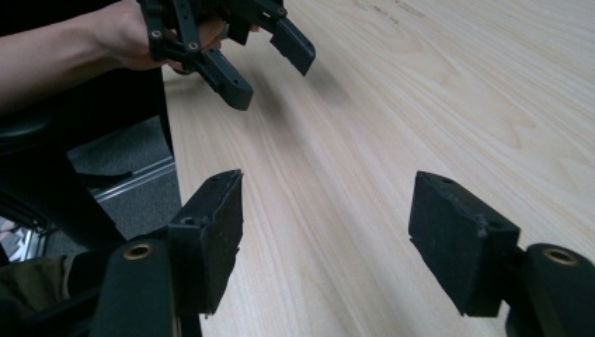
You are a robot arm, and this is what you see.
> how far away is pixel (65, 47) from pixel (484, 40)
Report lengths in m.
0.392 meters.
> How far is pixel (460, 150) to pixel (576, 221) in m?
0.073 meters.
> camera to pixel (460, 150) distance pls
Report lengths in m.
0.212 meters.
